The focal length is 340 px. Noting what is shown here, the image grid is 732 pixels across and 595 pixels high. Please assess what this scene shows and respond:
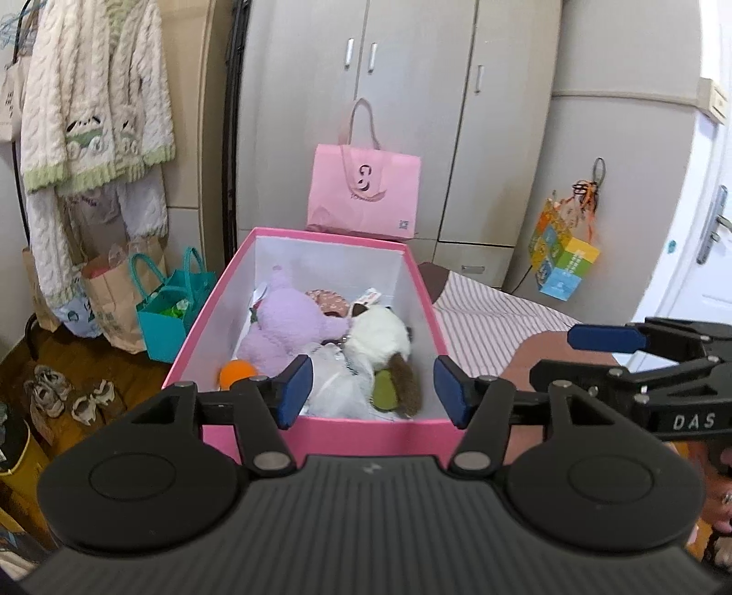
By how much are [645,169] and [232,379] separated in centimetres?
97.3

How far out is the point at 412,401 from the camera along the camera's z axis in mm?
305

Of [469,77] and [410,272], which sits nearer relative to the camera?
[410,272]

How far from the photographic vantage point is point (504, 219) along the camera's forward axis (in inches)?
47.70

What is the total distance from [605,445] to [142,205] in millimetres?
1287

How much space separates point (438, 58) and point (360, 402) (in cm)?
103.1

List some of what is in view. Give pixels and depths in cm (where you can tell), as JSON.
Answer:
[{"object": "pink box", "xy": [320, 433], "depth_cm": 19.6}, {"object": "colourful bag", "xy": [563, 261], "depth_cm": 82.5}, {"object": "pink tote bag", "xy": [364, 197], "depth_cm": 96.5}, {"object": "orange ball", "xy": [236, 373]}, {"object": "purple plush", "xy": [284, 327], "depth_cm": 33.2}]

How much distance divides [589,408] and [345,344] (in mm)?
287

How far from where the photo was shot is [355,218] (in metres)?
0.97

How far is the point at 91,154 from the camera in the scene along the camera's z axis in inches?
23.95

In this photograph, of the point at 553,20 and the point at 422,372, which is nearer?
the point at 422,372

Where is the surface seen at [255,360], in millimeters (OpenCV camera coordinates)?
(-117, 80, 332)

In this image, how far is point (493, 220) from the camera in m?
1.21

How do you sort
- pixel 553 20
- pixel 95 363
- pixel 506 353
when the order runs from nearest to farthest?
pixel 506 353
pixel 553 20
pixel 95 363

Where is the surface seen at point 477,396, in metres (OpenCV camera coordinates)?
(0.035, 0.037, 0.103)

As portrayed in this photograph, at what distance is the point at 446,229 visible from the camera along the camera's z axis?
1197 mm

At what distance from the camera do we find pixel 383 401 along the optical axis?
1.063 feet

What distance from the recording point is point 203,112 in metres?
0.96
